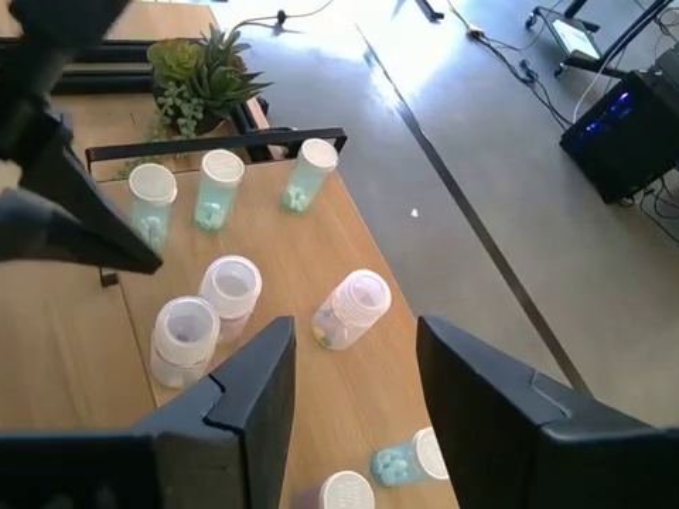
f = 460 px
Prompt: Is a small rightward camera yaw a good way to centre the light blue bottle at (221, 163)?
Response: no

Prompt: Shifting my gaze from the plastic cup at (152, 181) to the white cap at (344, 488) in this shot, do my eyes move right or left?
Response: right

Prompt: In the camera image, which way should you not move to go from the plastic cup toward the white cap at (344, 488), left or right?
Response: left

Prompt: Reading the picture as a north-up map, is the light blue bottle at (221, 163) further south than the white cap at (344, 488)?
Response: no

